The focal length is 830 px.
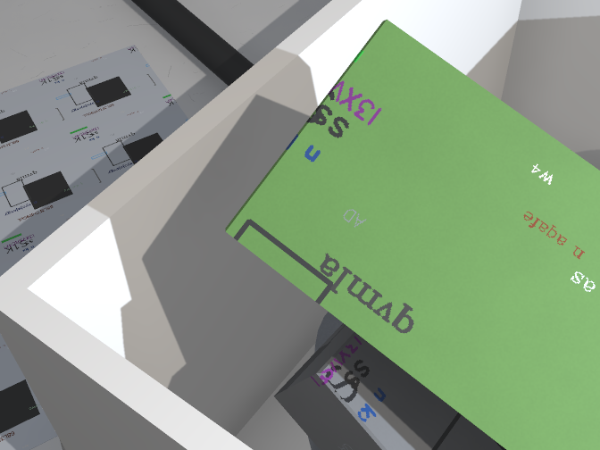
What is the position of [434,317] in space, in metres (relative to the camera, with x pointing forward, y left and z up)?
(0.223, -0.036, -0.025)

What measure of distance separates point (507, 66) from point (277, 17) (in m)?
0.227

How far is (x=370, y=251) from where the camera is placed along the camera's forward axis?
0.744ft

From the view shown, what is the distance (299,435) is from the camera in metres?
0.454

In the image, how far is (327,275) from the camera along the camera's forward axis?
228 millimetres

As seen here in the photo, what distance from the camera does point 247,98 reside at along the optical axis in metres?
0.306

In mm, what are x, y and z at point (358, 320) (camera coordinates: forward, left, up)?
(226, -16, -26)

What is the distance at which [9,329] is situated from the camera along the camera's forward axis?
25.7 centimetres

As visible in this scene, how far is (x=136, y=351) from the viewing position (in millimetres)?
324

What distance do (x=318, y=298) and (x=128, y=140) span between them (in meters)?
0.411

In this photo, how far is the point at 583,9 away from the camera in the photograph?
489mm

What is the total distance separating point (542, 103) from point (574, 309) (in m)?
0.361

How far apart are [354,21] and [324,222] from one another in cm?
14.5

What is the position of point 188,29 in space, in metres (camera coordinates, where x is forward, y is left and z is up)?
(0.652, 0.087, 0.152)

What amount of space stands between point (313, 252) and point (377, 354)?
0.156 feet

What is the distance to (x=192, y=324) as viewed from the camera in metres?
0.352

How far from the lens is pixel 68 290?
0.271 metres

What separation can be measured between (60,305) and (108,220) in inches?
1.24
